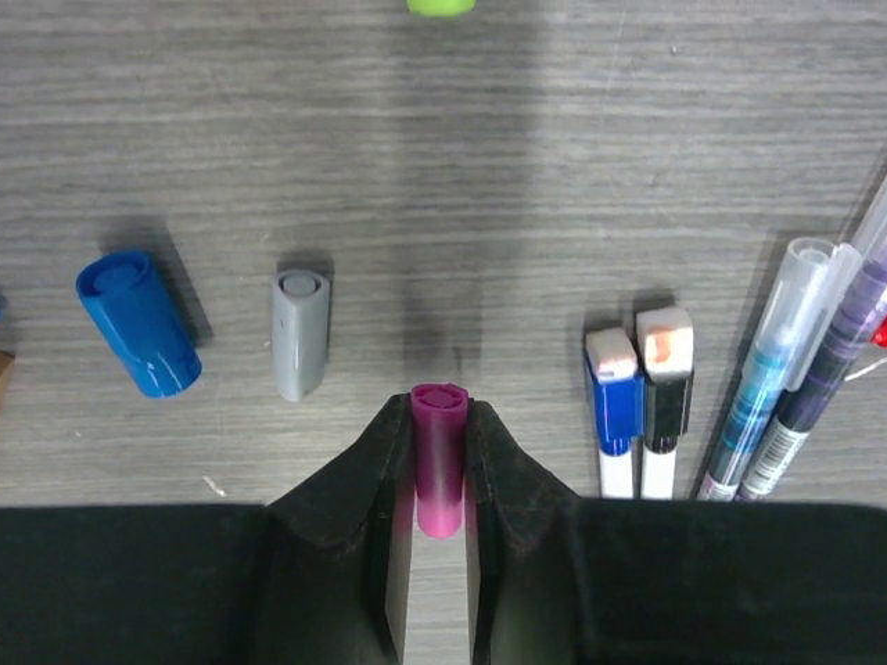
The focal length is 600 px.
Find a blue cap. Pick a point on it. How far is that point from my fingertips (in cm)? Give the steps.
Where the fingertips would meet: at (436, 408), depth ≈ 14.9 cm
Blue cap: at (125, 301), depth ≈ 11.8 cm
Forward = object depth - fingertip depth = 11.8 - 14.9 = -3.1 cm
Right of the fingertips ≈ -6.1 cm
Down from the fingertips ≈ -2.5 cm
Straight-line distance = sqrt(forward^2 + right^2 + down^2) = sqrt((-3.1)^2 + (-6.1)^2 + (-2.5)^2) = 7.3 cm
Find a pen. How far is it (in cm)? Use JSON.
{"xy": [819, 266], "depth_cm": 12.9}
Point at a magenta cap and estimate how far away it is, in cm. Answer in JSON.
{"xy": [435, 398], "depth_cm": 13.1}
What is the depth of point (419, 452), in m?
0.131
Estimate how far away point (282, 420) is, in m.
0.164
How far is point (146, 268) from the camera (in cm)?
12.1
